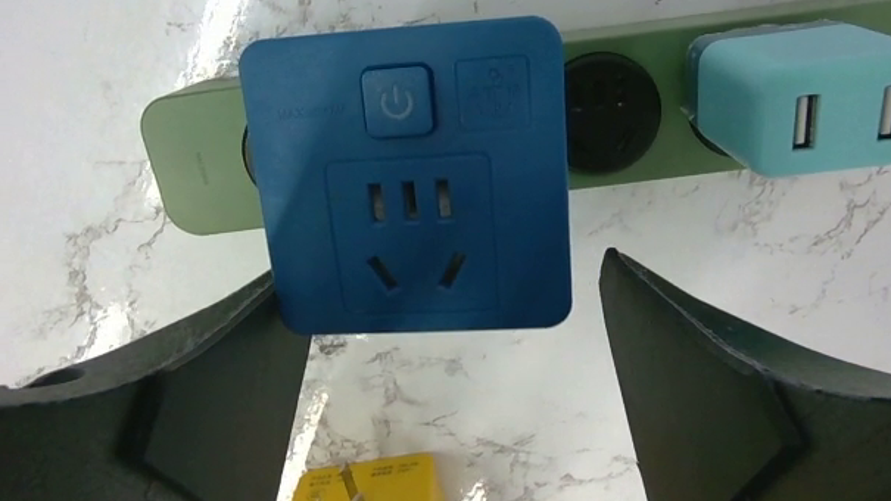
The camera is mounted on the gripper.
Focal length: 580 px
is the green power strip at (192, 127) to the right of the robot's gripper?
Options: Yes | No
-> No
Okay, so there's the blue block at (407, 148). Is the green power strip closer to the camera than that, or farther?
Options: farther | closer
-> farther
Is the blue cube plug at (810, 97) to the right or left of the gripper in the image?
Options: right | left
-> right
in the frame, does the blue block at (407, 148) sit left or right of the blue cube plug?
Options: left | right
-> left
